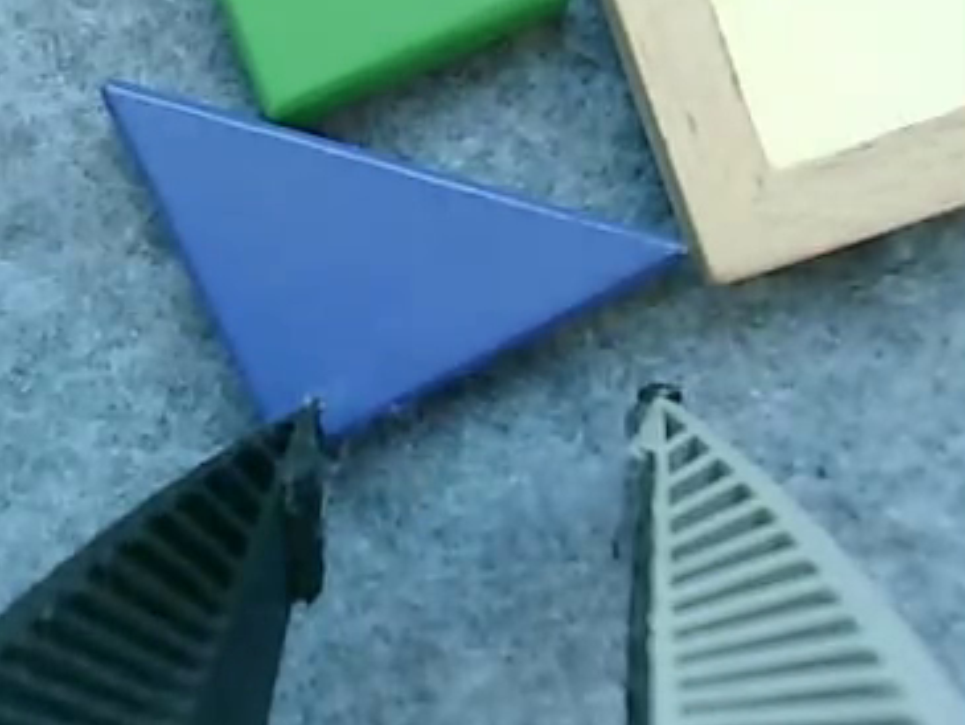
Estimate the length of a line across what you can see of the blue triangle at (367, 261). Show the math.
True size ≈ 2.7 cm
Endpoints: (322, 414), (396, 165)
Size in pixels = √((396 - 322)² + (414 - 165)²) = 260 px
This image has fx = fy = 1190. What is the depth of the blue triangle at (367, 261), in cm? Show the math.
Depth = focal length · true size / size in pixels = 1190 · 2.7 / 260 = 12.4 cm
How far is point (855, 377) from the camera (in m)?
0.13
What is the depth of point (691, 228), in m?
0.12
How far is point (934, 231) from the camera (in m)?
0.13
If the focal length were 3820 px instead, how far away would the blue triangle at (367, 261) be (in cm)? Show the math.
Depth = focal length · true size / size in pixels = 3820 · 2.7 / 260 = 39.7 cm
